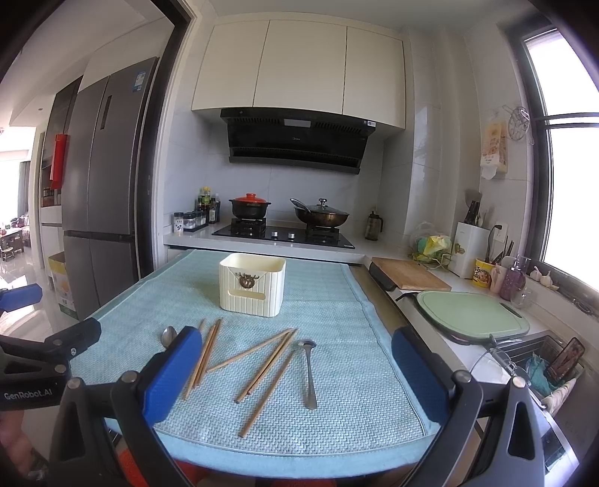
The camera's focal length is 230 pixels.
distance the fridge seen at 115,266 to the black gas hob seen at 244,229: 0.838 metres
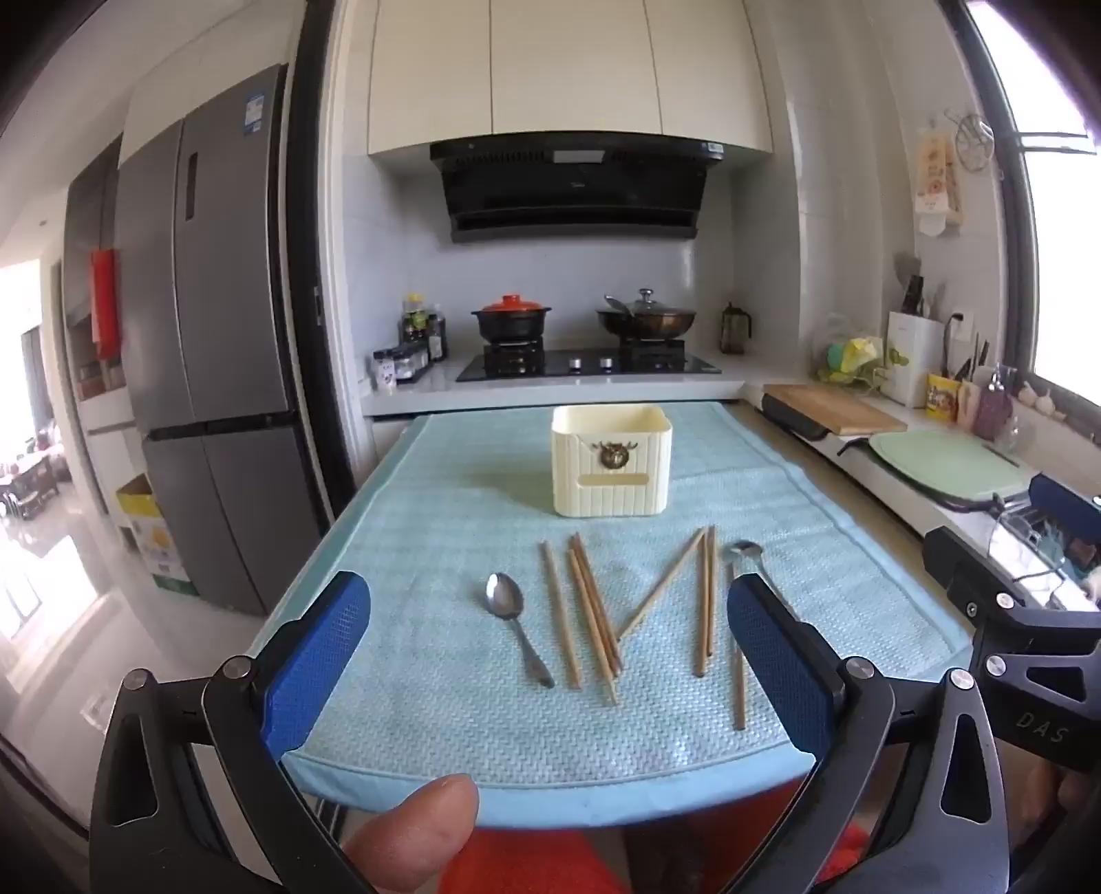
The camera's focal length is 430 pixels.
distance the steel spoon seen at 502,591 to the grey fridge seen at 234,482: 1.161 metres
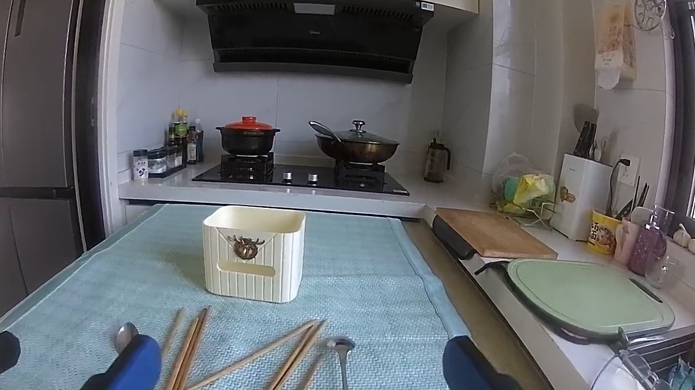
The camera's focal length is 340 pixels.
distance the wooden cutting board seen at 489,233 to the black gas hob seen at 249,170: 0.883 metres
